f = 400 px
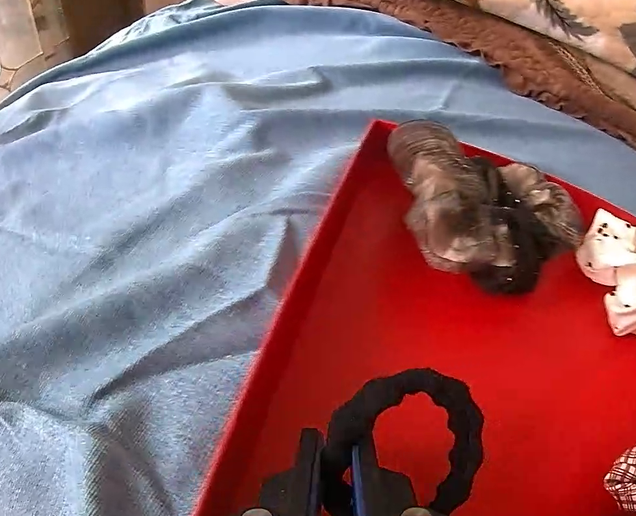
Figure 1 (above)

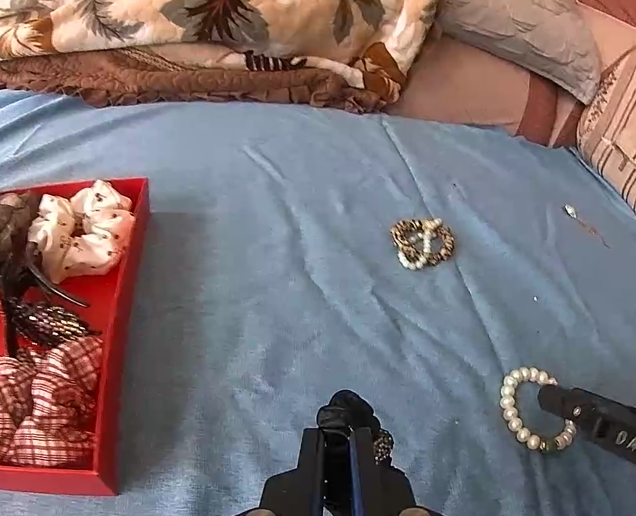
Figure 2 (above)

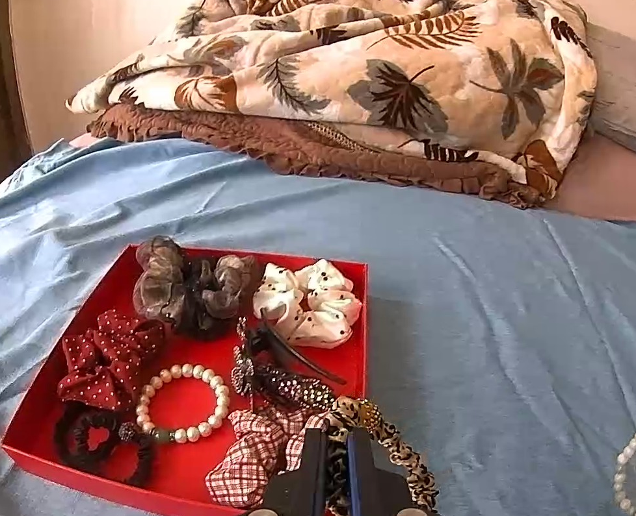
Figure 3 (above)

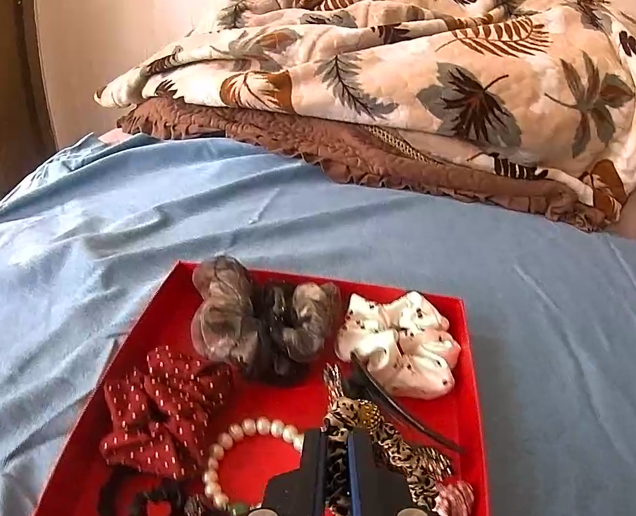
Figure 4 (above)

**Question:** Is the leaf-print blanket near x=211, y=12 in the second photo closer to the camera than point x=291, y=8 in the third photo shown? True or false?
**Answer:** true

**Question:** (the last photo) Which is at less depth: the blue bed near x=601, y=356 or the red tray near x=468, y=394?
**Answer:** red tray

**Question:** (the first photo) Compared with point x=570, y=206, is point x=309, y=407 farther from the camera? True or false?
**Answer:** false

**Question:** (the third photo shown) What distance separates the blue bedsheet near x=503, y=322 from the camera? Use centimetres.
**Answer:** 35.5

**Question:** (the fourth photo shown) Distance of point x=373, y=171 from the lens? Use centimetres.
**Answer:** 55.6

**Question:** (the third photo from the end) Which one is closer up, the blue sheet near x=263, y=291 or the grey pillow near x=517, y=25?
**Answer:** blue sheet

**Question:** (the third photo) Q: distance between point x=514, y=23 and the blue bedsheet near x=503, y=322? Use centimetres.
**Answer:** 51.3

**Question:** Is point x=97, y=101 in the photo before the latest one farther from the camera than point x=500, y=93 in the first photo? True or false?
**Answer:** true

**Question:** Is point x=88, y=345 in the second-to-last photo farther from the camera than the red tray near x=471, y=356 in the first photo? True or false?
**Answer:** true

